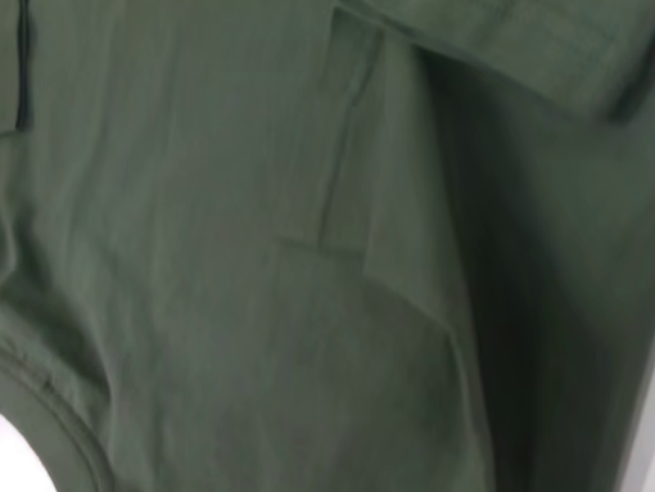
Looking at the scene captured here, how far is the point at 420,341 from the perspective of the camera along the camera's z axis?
0.799ft

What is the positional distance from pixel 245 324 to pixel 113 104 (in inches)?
4.90

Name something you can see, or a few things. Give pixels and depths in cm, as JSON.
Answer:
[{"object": "folded sleeve", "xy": [519, 34], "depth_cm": 23.0}, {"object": "shirt", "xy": [212, 266], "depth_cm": 29.9}]

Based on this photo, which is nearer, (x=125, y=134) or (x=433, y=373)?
(x=433, y=373)

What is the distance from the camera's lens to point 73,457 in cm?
33.6

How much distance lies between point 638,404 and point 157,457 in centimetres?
18.5

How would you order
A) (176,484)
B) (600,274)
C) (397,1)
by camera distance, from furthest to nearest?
(176,484), (397,1), (600,274)

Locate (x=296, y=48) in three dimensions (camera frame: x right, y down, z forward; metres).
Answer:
(-0.011, -0.072, 0.283)

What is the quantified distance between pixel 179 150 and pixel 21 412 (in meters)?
0.151

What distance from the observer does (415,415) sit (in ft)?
0.803

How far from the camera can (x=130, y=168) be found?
33.2 cm

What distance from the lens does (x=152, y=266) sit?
319 millimetres

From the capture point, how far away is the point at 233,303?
29.1cm

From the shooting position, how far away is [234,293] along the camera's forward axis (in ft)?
0.954

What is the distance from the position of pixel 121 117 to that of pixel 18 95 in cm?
8.1

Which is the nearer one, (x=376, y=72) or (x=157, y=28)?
(x=376, y=72)

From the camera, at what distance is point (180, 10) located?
32.2 centimetres

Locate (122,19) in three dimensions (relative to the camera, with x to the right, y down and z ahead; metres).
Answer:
(-0.090, -0.100, 0.344)
